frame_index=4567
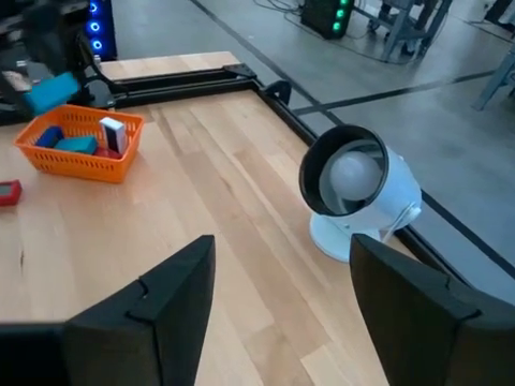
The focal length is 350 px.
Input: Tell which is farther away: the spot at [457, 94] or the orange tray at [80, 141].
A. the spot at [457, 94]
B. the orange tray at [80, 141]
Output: A
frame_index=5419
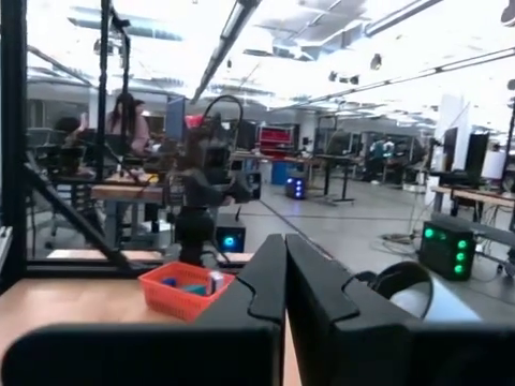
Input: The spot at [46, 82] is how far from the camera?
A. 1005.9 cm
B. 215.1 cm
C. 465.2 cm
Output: C
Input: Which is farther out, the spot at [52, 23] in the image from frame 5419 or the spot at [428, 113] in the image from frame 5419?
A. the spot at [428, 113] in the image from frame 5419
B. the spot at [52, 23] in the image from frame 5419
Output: A
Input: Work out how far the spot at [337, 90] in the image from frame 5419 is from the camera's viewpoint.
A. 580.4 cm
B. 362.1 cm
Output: A
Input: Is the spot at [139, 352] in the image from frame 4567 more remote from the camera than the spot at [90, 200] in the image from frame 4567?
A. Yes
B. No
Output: B
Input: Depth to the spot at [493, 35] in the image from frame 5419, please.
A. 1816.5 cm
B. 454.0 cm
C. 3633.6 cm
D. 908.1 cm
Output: B
